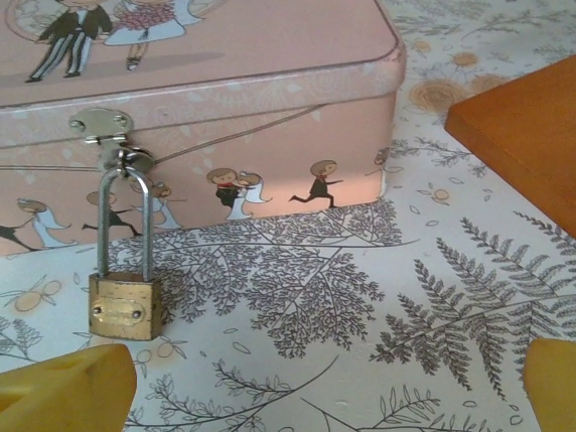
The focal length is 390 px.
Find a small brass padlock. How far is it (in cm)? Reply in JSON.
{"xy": [124, 298], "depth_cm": 16.3}
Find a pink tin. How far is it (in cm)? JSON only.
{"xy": [254, 81], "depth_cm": 14.7}
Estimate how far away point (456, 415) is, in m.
0.149
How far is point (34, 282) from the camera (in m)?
0.194
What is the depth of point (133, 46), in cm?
16.7
